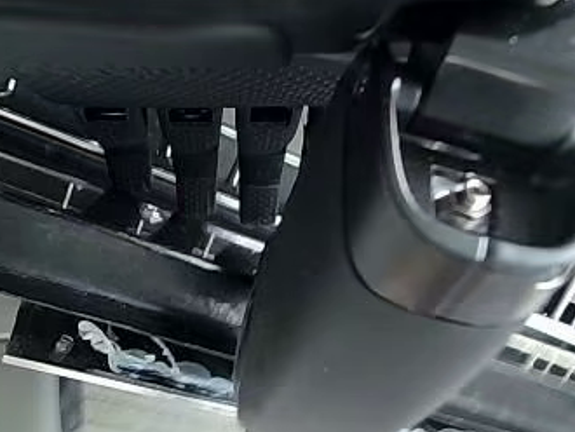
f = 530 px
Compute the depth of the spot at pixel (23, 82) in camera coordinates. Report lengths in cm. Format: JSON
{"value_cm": 7.4}
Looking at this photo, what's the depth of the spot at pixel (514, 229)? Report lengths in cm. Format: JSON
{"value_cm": 6.3}
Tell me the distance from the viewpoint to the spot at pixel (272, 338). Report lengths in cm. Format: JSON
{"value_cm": 8.7}
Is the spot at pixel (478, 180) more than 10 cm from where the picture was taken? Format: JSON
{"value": false}
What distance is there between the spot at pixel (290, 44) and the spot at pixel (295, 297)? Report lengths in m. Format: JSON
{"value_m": 0.035}
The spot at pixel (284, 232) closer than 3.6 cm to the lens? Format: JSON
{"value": false}
